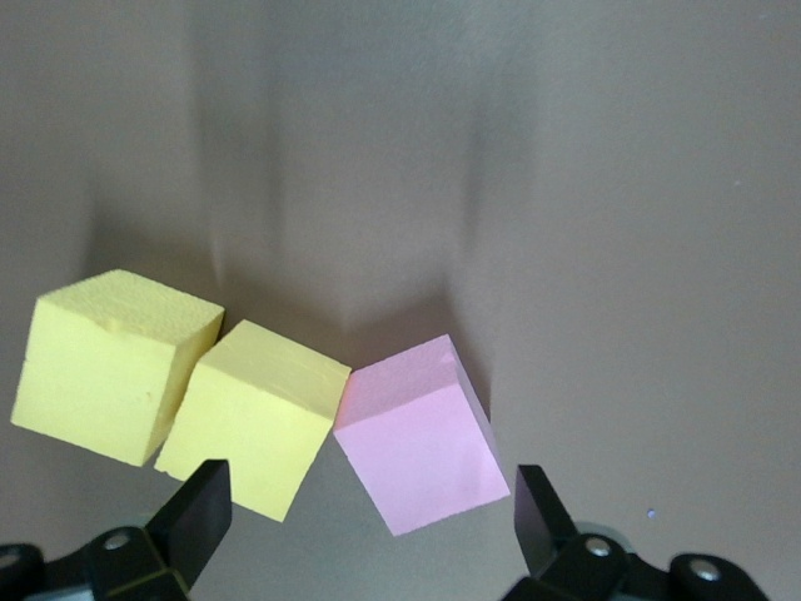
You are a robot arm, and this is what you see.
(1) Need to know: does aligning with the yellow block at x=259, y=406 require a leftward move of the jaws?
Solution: yes
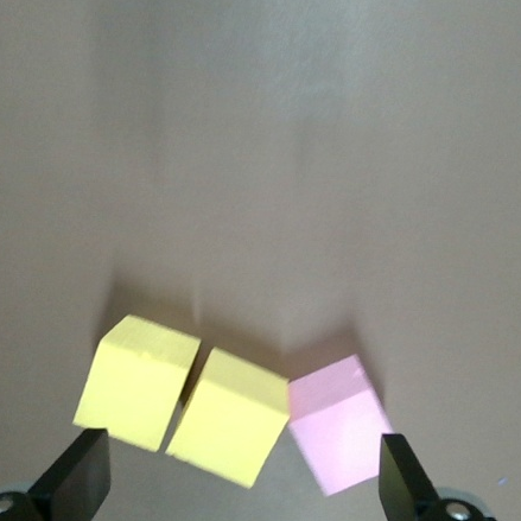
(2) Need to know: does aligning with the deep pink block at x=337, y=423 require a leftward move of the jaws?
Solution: no
